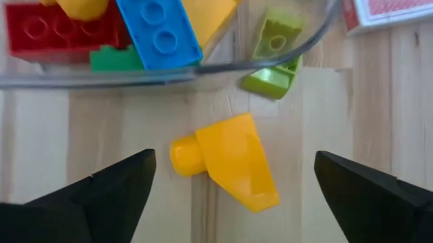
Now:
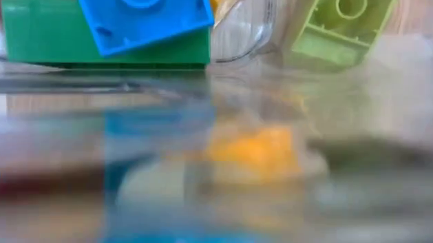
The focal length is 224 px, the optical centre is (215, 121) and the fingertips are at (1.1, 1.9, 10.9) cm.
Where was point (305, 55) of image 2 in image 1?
[257, 80]
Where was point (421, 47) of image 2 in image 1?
[333, 76]
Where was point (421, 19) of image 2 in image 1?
[332, 61]
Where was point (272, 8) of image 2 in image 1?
[237, 49]
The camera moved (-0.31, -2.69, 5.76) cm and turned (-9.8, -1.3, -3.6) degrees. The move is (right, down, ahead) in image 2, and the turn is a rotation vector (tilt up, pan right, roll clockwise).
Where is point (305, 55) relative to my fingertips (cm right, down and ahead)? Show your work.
In image 1: (257, 80)
Lens distortion: small
Corrected for the turn = (257, 80) rotated by (9.8, 1.3, 3.6) degrees = (268, 42)
Parallax in x = 268 - 305 = -37 px
Pixels from centre = 268 - 215 = 53 px
Depth = (focal length * move right - pixels from centre * move ahead) / parallax = (224 * (-0.31) - 53 * 5.76) / (-37) = (-69.44 - 305.28) / (-37) = -374.72 / (-37) = 10.1 cm
Right of the camera = (x - centre x) * depth / focal length = (305 - 215) * 10.1 / 224 = 4.1 cm
Down from the camera = (y - centre y) * depth / focal length = (55 - 121) * 10.1 / 224 = -3.0 cm
From the fingertips = (right, down, depth) - fingertips = (4.1, -3.0, 10.1) - (1.1, 1.9, 10.9) = (3.0, -4.9, -0.8) cm
Between the fingers? no
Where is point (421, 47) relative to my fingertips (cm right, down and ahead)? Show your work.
In image 1: (333, 76)
Lens distortion: small
Corrected for the turn = (333, 76) rotated by (9.8, 1.3, 3.6) degrees = (350, 42)
Parallax in x = 350 - 421 = -71 px
Pixels from centre = 350 - 215 = 135 px
Depth = (focal length * move right - pixels from centre * move ahead) / parallax = (224 * (-0.31) - 135 * 5.76) / (-71) = (-69.44 - 777.6) / (-71) = -847.04 / (-71) = 11.9 cm
Right of the camera: about 11.1 cm
Down from the camera: about -4.0 cm
From the fingertips = (right, down, depth) - fingertips = (11.1, -4.0, 11.9) - (1.1, 1.9, 10.9) = (10.0, -5.9, 1.0) cm
Between the fingers? no
